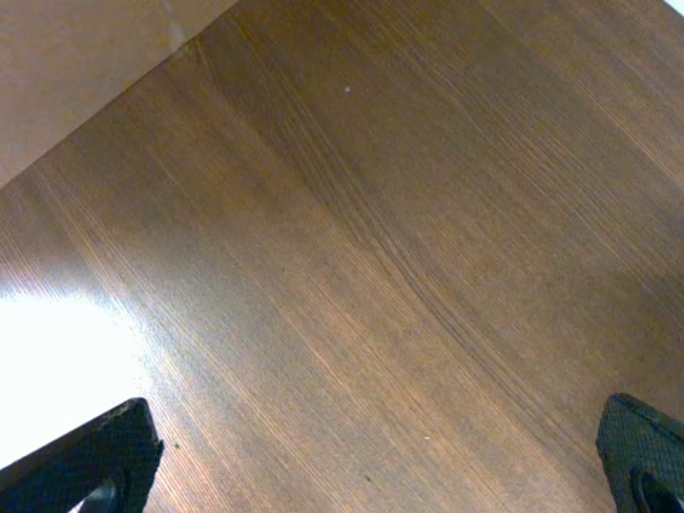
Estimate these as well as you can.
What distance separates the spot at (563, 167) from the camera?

17.7in.

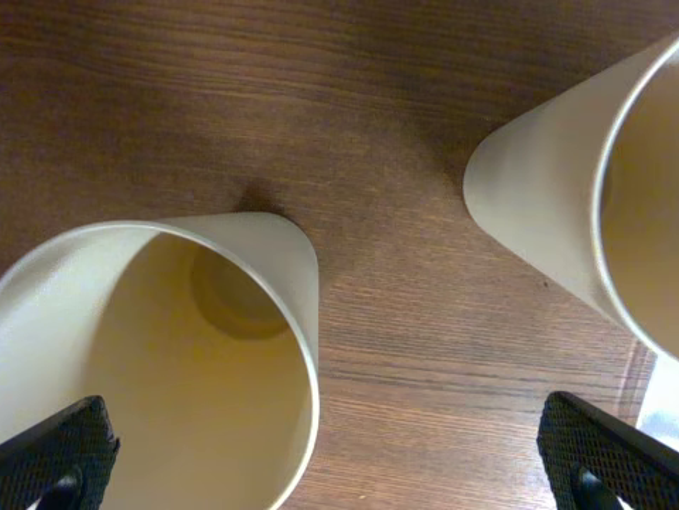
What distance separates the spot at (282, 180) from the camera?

10.7in.

